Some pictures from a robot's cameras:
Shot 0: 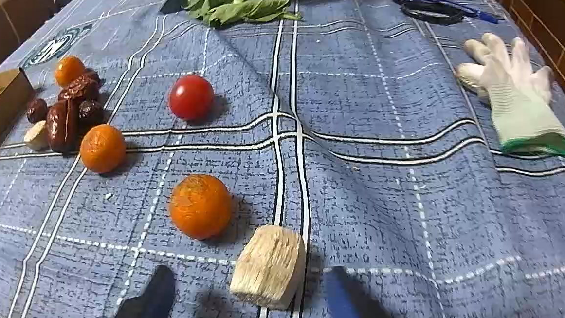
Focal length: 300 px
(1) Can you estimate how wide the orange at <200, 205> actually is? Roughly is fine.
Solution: About 3 centimetres
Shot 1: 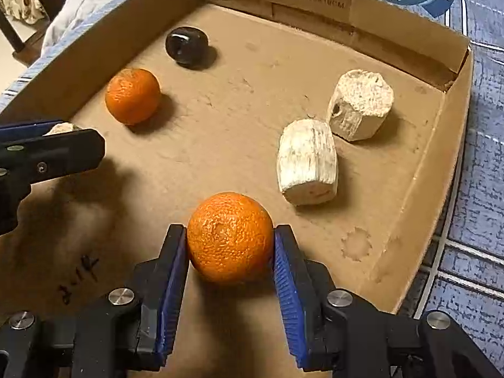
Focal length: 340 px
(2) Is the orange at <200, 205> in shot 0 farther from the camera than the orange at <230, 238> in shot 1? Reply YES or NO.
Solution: YES
